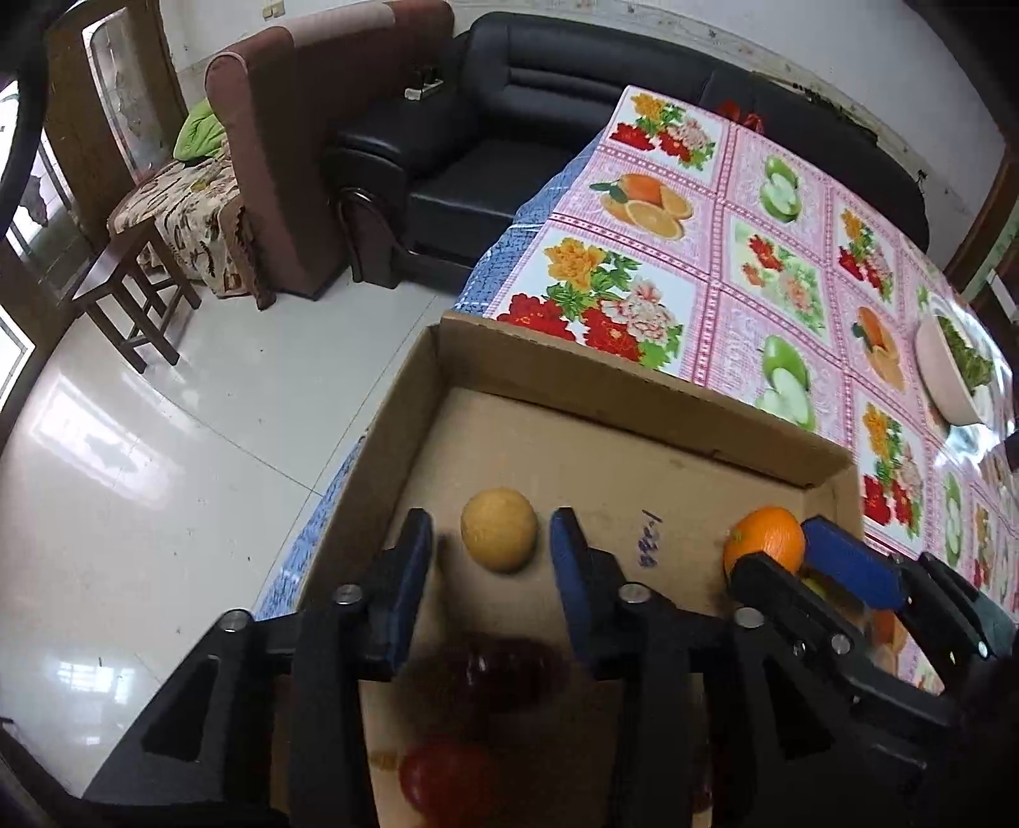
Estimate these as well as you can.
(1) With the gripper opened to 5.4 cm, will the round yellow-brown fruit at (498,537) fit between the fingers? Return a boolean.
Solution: true
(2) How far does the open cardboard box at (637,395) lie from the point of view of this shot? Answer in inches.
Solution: ~5.3 in
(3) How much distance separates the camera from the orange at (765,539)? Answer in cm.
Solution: ~11.1 cm
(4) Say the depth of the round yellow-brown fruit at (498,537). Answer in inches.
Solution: ~4.5 in
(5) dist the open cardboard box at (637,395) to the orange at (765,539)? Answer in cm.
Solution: ~7.2 cm
